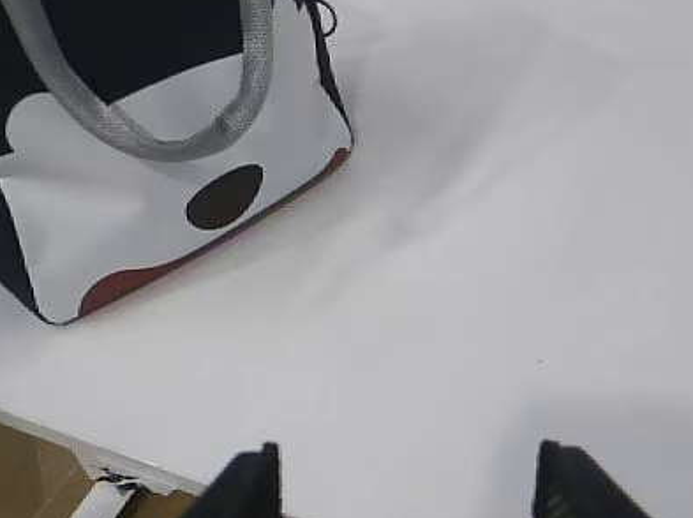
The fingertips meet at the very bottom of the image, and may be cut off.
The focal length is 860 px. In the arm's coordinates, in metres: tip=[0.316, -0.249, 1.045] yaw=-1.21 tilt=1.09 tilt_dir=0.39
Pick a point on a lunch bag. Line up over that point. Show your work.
Lunch bag: at (92, 111)
Where the gripper would land: below the image
Offset right in the image ≈ -0.149 m
Offset up in the image ≈ 0.279 m
Image right, in the arm's axes = (cos(yaw), sin(yaw)) = (cos(-1.21), sin(-1.21)) = (0.353, -0.936)
Image up, in the arm's axes = (-sin(yaw), cos(yaw)) = (0.936, 0.353)
Move = offset right × image right + offset up × image up = -0.149 × (0.353, -0.936) + 0.279 × (0.936, 0.353) = (0.209, 0.238) m
Goal = tip + move = (0.316, -0.249) + (0.209, 0.238) = (0.525, -0.011) m
Distance to move = √(0.209² + 0.238²) = 0.317 m
Lined up before moving (within 0.02 m)? 0.317 ≥ 0.02, so no
